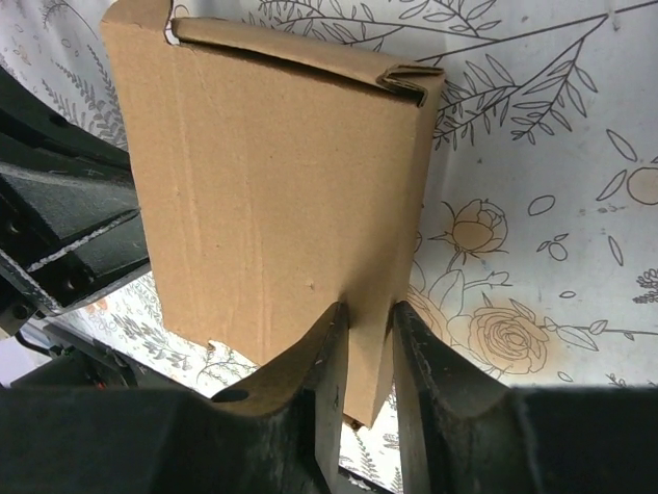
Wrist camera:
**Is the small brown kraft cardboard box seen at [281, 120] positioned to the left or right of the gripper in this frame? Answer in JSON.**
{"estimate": "left"}

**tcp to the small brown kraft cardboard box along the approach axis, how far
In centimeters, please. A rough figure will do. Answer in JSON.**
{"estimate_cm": 3}

